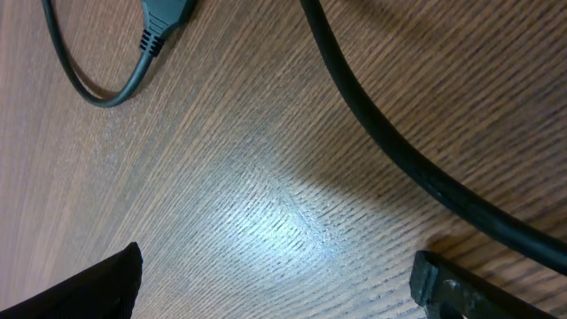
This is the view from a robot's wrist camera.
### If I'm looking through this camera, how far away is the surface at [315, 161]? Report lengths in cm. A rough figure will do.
11

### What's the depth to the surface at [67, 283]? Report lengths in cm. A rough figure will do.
7

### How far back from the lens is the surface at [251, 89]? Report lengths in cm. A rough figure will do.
13

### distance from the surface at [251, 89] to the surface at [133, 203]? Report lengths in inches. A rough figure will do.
5

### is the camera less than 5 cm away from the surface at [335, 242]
no

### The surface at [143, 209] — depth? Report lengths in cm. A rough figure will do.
19

